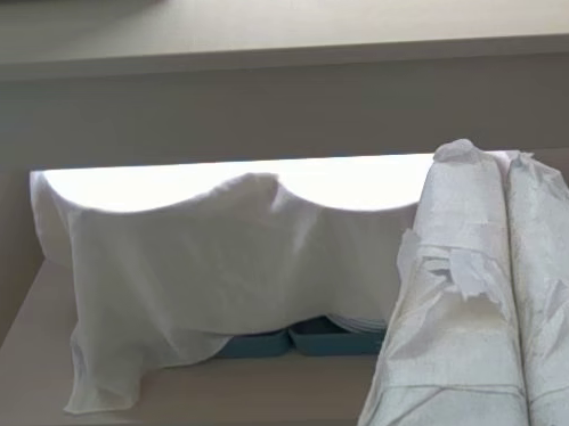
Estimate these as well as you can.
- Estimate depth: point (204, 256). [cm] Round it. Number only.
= 81
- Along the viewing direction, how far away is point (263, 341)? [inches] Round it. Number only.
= 35
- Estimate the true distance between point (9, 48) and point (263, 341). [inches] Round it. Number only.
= 19
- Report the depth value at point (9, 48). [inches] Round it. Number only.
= 21
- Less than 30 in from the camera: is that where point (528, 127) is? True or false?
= True.
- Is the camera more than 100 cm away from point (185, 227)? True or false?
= False.
